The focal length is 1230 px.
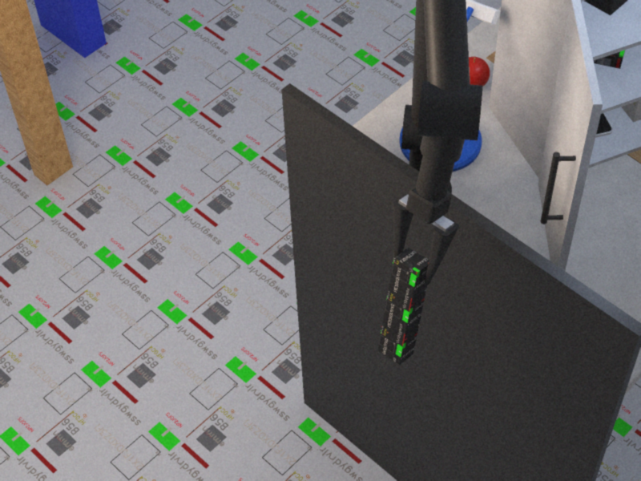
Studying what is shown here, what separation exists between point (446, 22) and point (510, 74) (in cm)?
57.5

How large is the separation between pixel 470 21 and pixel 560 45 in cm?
178.4

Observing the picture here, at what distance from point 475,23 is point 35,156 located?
1.373m

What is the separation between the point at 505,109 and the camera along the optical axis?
228.1cm

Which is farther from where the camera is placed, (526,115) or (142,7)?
(142,7)

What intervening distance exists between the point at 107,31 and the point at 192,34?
0.261 meters

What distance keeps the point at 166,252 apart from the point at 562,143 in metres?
1.489

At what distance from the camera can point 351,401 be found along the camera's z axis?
272.8 cm

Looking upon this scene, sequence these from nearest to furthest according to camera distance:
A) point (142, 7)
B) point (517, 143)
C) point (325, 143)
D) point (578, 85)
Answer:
1. point (578, 85)
2. point (325, 143)
3. point (517, 143)
4. point (142, 7)

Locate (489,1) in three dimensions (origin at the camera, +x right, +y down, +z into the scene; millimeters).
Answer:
(518, -734, 3785)

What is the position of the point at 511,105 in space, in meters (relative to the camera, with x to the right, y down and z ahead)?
(0.348, -0.246, 2.247)

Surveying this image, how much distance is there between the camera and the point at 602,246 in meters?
2.148

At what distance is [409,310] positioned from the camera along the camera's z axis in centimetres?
189.2

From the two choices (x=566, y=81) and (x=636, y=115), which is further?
(x=636, y=115)

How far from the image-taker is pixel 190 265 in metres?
3.206

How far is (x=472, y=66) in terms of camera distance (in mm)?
2341

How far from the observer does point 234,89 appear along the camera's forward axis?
3586 millimetres

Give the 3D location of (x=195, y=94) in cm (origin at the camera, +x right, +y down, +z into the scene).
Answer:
(-36.4, -42.4, 357.8)

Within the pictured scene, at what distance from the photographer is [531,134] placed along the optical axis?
7.239ft

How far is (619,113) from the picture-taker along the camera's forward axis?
2321mm

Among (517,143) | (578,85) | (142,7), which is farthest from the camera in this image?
(142,7)

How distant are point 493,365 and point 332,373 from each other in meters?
0.630
